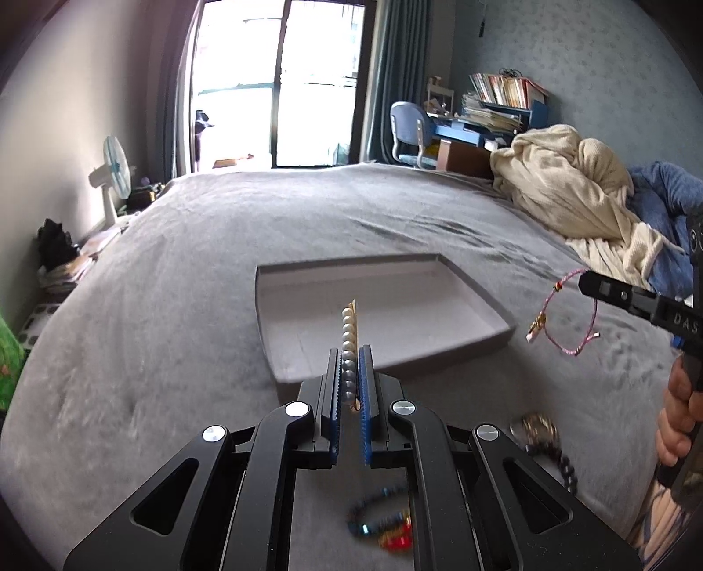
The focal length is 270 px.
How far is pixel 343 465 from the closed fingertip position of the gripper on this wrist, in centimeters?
11.0

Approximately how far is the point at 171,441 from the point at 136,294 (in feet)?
0.795

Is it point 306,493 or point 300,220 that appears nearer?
point 306,493

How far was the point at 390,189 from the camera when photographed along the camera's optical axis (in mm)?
875

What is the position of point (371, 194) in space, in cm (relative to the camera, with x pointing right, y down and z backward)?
(6.3, -29.9, -80.7)

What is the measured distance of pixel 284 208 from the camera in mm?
622

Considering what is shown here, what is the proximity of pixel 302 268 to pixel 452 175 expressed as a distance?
105.4 centimetres

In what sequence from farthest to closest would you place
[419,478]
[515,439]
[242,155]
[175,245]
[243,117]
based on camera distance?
1. [242,155]
2. [243,117]
3. [175,245]
4. [515,439]
5. [419,478]

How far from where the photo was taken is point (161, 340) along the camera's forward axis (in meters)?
0.249

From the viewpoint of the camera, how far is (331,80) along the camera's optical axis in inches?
80.53

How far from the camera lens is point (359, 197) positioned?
0.763 m

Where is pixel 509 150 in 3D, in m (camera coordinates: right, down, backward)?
(0.763, -0.675, -1.016)

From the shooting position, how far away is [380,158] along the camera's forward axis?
7.392 feet

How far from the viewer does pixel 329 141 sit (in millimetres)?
2457

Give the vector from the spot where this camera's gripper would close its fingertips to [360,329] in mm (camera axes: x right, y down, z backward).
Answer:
(11, 11, -185)

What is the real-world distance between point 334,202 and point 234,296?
17.67 inches

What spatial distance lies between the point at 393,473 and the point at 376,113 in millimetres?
2552

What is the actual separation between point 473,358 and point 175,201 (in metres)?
0.810

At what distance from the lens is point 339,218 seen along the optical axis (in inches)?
23.85

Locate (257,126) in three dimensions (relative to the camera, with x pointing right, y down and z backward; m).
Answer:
(-0.978, -1.703, -2.325)

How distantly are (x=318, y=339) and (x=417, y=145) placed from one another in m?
1.458

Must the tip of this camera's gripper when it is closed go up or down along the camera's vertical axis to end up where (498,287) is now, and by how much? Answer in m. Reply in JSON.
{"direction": "up", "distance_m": 0.041}

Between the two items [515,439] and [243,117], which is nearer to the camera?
[515,439]

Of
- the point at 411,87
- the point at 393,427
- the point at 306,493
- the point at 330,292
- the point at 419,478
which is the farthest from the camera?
the point at 411,87

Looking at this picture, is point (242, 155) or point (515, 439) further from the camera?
point (242, 155)

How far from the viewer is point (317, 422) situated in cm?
7.8

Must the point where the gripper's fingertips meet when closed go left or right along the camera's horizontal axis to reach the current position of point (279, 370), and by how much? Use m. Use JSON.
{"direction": "left", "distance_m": 0.069}
